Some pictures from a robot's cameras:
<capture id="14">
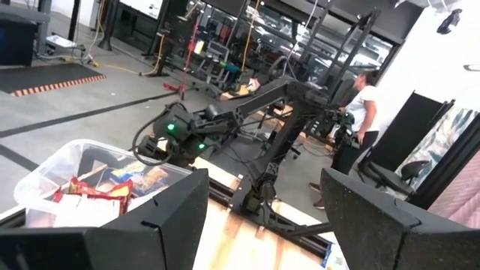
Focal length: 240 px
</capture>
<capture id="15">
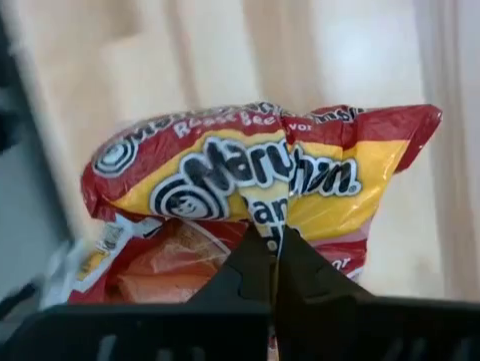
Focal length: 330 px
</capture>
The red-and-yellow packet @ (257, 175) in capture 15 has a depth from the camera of 0.3 ft.
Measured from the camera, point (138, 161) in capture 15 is 0.3 ft away.
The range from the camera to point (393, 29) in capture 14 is 13.4 ft.
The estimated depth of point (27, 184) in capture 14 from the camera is 1.1 ft.
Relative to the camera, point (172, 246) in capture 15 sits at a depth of 0.4 ft.
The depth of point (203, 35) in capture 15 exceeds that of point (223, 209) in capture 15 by 0.3 ft.
